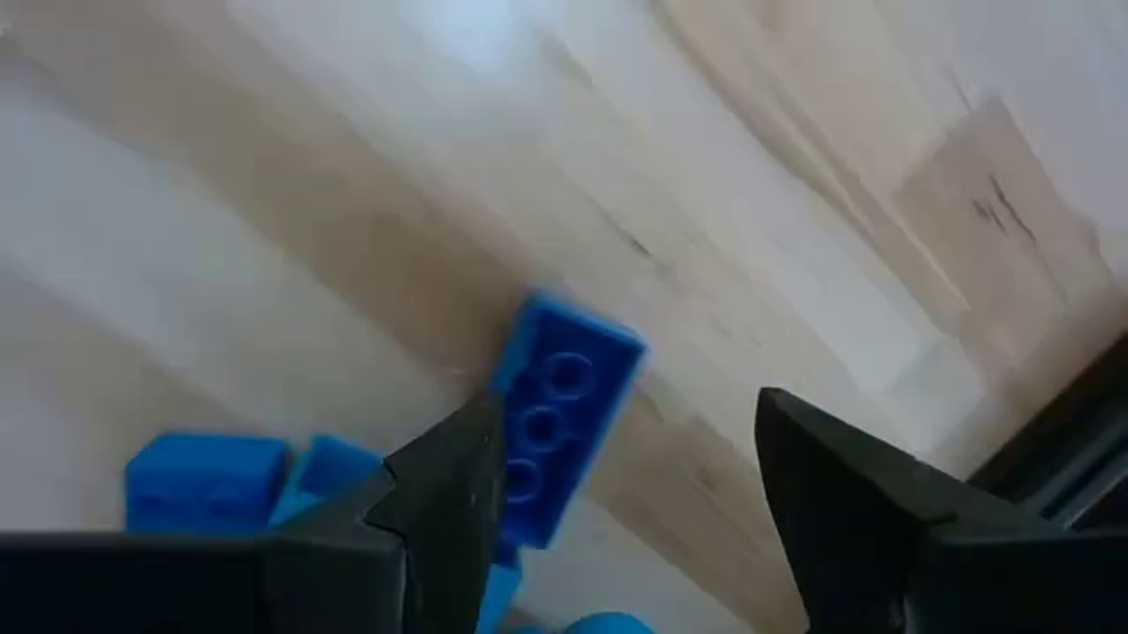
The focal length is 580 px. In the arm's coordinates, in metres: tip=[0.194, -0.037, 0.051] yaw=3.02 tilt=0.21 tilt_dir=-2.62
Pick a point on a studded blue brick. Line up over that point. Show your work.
Studded blue brick: at (550, 414)
Where the gripper would land: (584, 352)
Error right in the image ≈ -0.009 m
Error up in the image ≈ -0.016 m
Image right, in the arm's axes = (cos(yaw), sin(yaw)) = (cos(3.02), sin(3.02)) = (-0.993, 0.121)
Image up, in the arm's axes = (-sin(yaw), cos(yaw)) = (-0.121, -0.993)
Move = error right × image right + error up × image up = -0.009 × (-0.993, 0.121) + (-0.016) × (-0.121, -0.993) = (0.011, 0.015) m
Target = tip + move = (0.194, -0.037) + (0.011, 0.015) = (0.205, -0.022) m
Length of the move = √(0.011² + 0.015²) = 0.019 m
Lined up before moving (within 0.02 m)? 0.019 < 0.02, so yes
